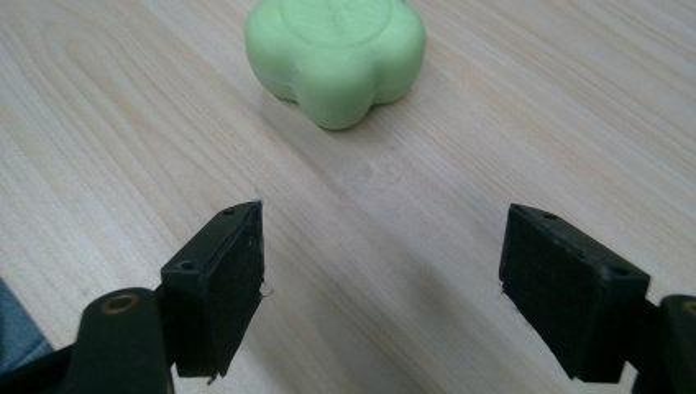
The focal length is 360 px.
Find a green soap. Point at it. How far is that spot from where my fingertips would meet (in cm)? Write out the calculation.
Where the fingertips would meet: at (375, 217), depth ≈ 11.2 cm
Green soap: at (334, 50), depth ≈ 11.6 cm
Forward = object depth - fingertip depth = 11.6 - 11.2 = 0.4 cm
Right of the fingertips ≈ -1.3 cm
Down from the fingertips ≈ -5.4 cm
Straight-line distance = √(forward² + right² + down²) = √(0.4² + (-1.3)² + (-5.4)²) = 5.6 cm
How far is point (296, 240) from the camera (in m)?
0.13
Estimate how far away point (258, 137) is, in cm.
14.5
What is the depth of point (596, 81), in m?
0.16
